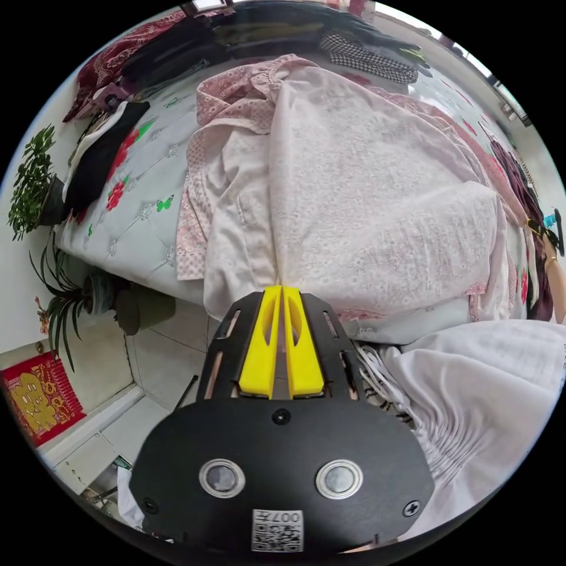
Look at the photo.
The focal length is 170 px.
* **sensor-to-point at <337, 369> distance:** 6.6 cm.
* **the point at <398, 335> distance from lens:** 18.6 cm.
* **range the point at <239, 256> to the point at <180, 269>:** 8.9 cm.
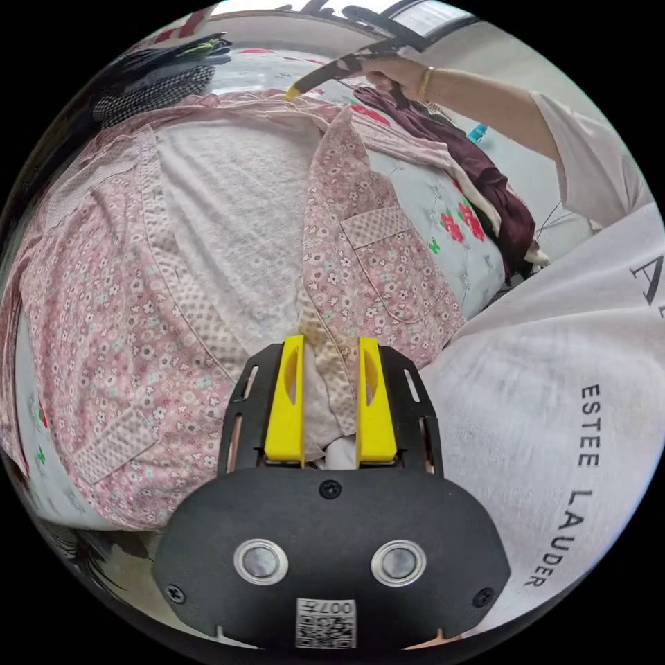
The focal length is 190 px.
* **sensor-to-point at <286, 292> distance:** 16.8 cm.
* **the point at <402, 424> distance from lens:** 7.0 cm.
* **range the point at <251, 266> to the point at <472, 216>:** 57.2 cm.
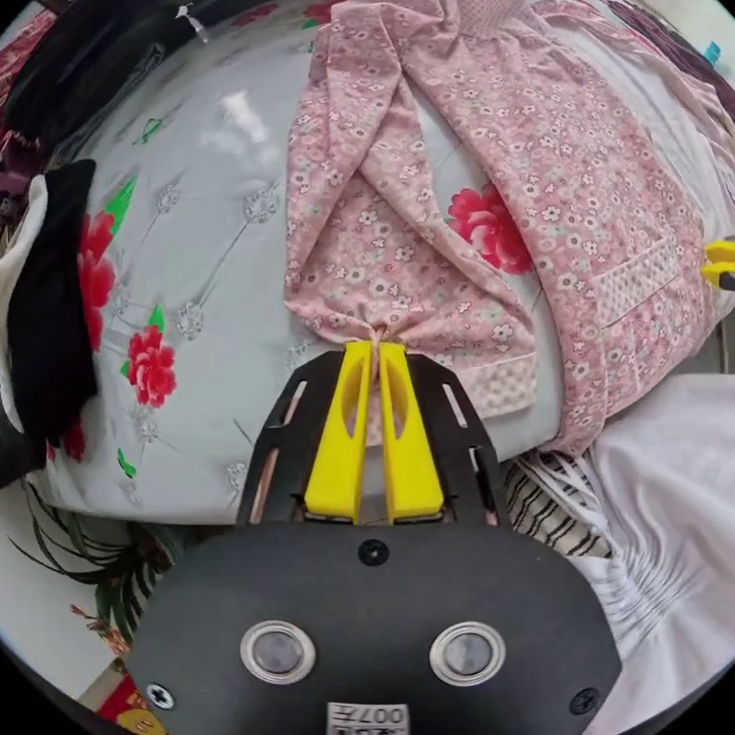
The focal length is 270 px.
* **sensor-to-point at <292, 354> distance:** 17.9 cm.
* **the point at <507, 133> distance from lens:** 14.3 cm.
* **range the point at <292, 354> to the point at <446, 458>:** 13.4 cm.
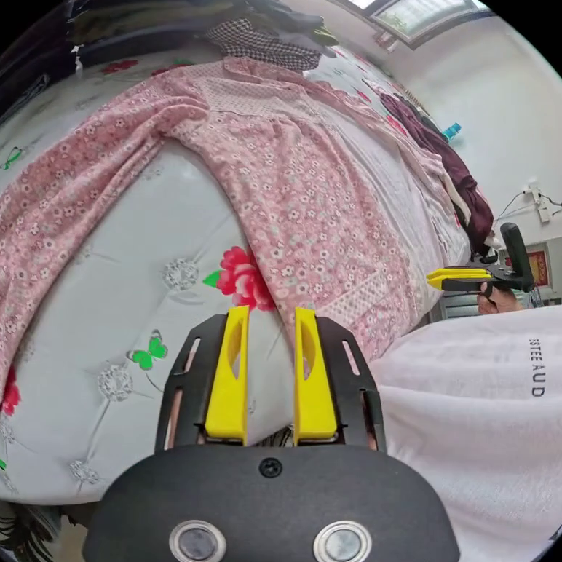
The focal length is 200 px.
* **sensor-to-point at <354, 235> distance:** 28.2 cm.
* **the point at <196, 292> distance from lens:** 17.5 cm.
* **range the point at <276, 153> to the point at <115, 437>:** 36.5 cm.
